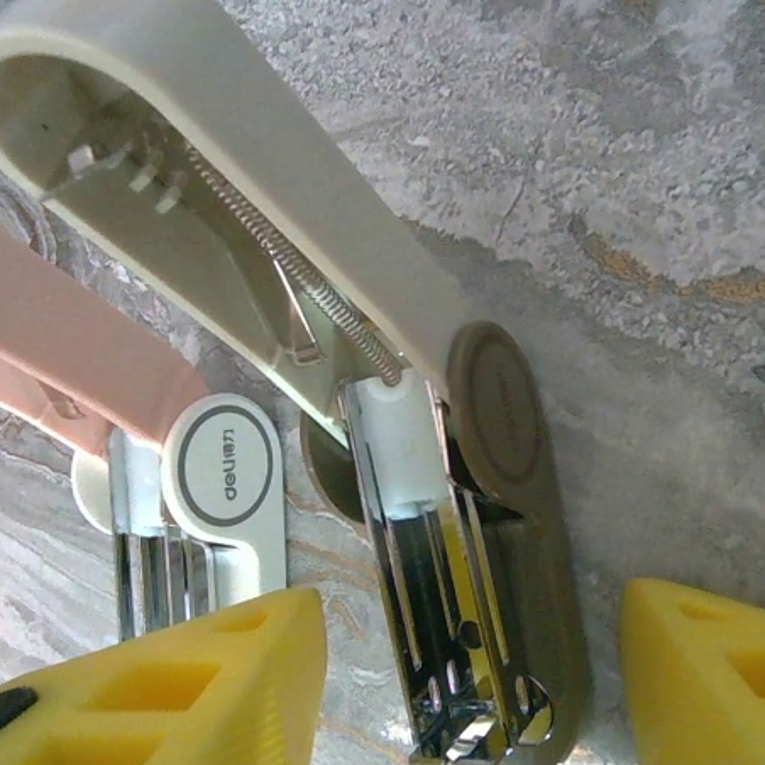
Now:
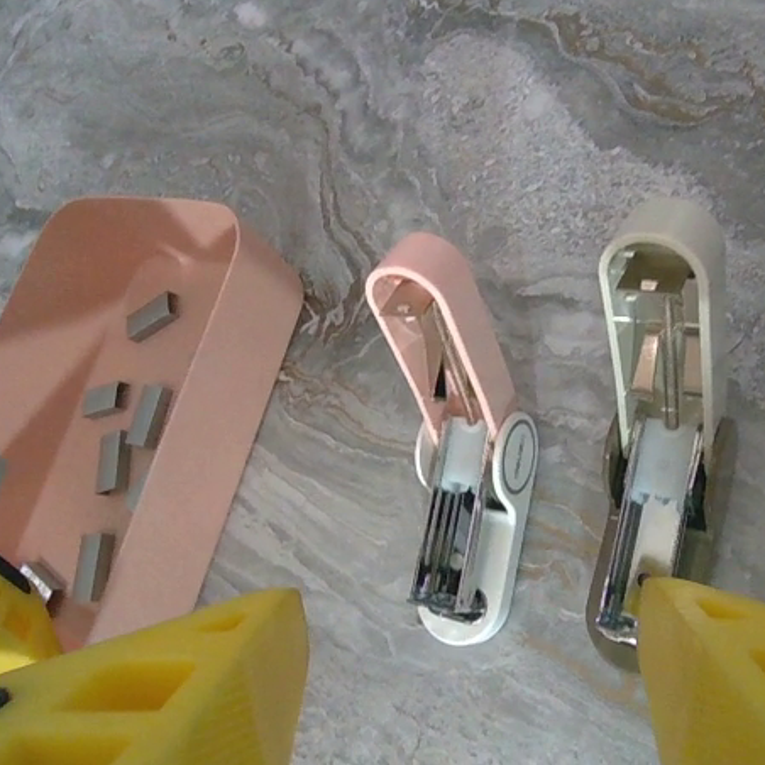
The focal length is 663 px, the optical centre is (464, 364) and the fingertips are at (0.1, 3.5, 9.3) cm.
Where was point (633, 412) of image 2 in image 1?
[322, 383]
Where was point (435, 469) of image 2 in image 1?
[116, 511]
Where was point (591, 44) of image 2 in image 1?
out of view
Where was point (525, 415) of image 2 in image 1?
[227, 397]
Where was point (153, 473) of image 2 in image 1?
out of view
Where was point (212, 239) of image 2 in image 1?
out of view
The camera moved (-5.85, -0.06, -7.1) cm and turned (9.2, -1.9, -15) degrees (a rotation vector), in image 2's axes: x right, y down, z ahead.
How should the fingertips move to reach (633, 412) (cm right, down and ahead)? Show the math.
In image 1: (322, 383)
Lens distortion: small
With the camera's turn undone = (322, 383) rotated by (-9.2, 1.9, 15) degrees = (329, 454)
Shift in x = 329 − 633 = -304 px
Pixels from centre = 329 − 464 = -135 px
Depth = (focal length × move right − pixels from centre × move ahead) / shift = (663 × (-5.85) − (-135) × (-7.1)) / (-304) = (-3878.55 − 958.5) / (-304) = -4837.05 / (-304) = 15.9 cm
Right of the camera = (x − centre x) × depth / focal length = (633 − 464) × 15.9 / 663 = 4.1 cm
Down from the camera = (y − centre y) × depth / focal length = (412 − 364) × 15.9 / 663 = 1.2 cm
From the fingertips = (right, down, depth) − fingertips = (4.1, 1.2, 15.9) − (0.1, 3.5, 9.3) = (4.0, -2.3, 6.6) cm
Would closing now pinch that exact spot? no
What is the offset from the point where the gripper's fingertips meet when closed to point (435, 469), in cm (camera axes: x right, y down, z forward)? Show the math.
In image 1: (116, 511)
Lens distortion: small
With the camera's turn undone = (116, 511) rotated by (-9.2, 1.9, 15) degrees = (90, 526)
Shift in x = 90 − 435 = -345 px
Pixels from centre = 90 − 464 = -374 px
Depth = (focal length × move right − pixels from centre × move ahead) / shift = (663 × (-5.85) − (-374) × (-7.1)) / (-345) = (-3878.55 − 2655.4) / (-345) = -6533.95 / (-345) = 18.9 cm
Right of the camera = (x − centre x) × depth / focal length = (435 − 464) × 18.9 / 663 = -0.8 cm
Down from the camera = (y − centre y) × depth / focal length = (469 − 364) × 18.9 / 663 = 3.0 cm
From the fingertips = (right, down, depth) − fingertips = (-0.8, 3.0, 18.9) − (0.1, 3.5, 9.3) = (-0.9, -0.5, 9.6) cm
Would closing now pinch that exact spot? no
